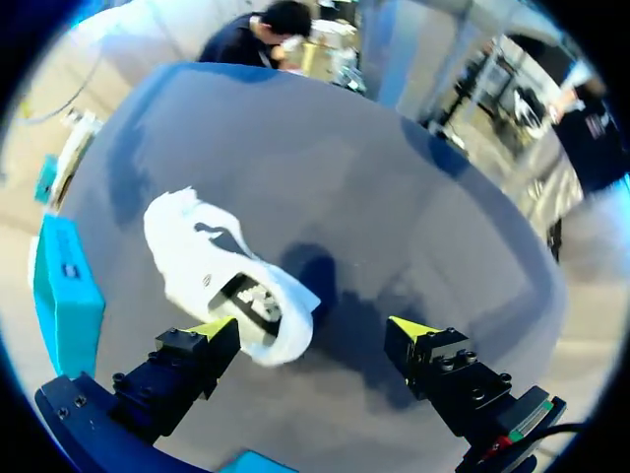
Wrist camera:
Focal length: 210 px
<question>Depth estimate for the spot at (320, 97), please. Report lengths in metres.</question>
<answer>0.321 m.</answer>
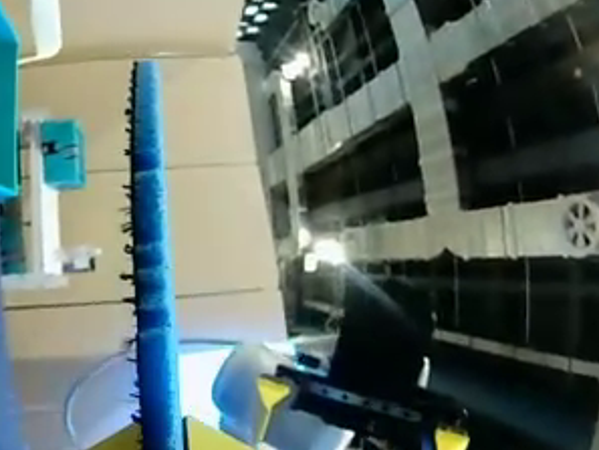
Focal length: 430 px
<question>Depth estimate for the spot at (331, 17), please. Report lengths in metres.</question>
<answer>5.753 m.</answer>
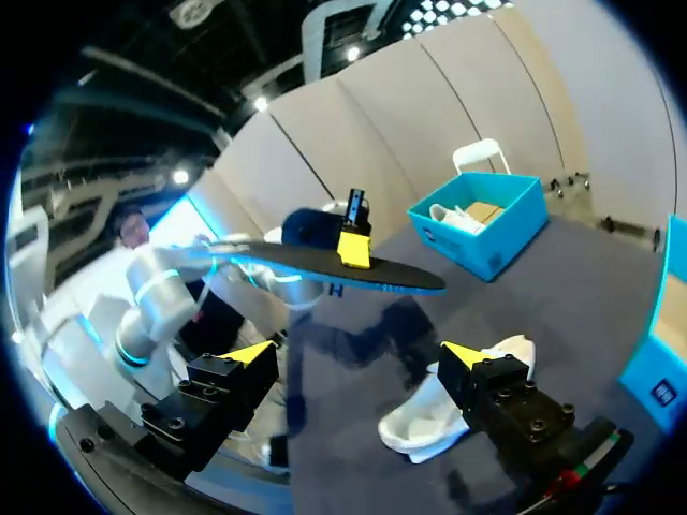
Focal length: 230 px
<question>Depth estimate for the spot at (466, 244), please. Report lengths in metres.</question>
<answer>0.498 m.</answer>
